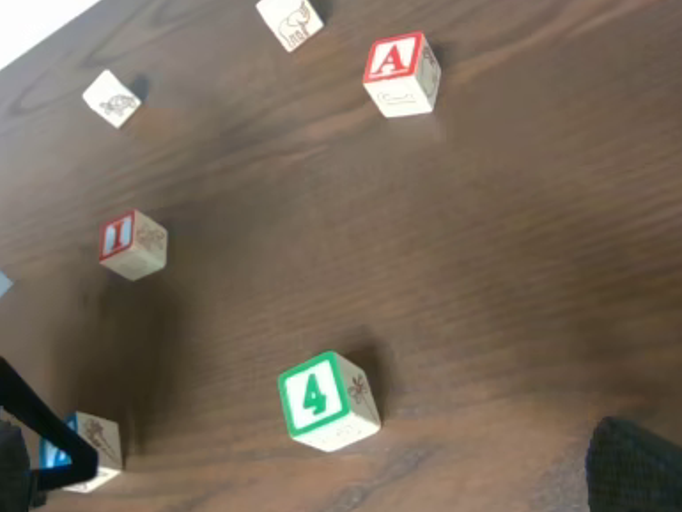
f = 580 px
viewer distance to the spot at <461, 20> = 33.6 cm.
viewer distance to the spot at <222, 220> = 35.6 cm.
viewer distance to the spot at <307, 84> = 37.5 cm.
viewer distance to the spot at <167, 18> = 50.7 cm.
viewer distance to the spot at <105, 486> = 30.7 cm.
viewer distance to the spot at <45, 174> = 48.6 cm.
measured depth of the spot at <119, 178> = 43.0 cm.
